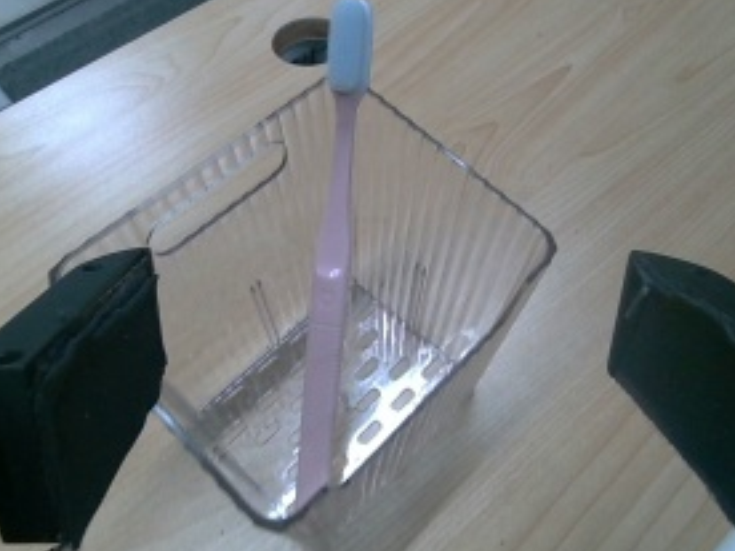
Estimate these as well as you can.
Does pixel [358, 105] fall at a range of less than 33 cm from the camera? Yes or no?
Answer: yes
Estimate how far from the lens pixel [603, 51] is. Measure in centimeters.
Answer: 36.9 cm
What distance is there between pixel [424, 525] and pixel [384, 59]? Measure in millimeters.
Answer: 274 mm
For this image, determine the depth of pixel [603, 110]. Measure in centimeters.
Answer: 34.1 cm
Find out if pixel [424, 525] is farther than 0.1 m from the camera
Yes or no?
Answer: yes
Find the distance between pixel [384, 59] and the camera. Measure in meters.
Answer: 0.367 m
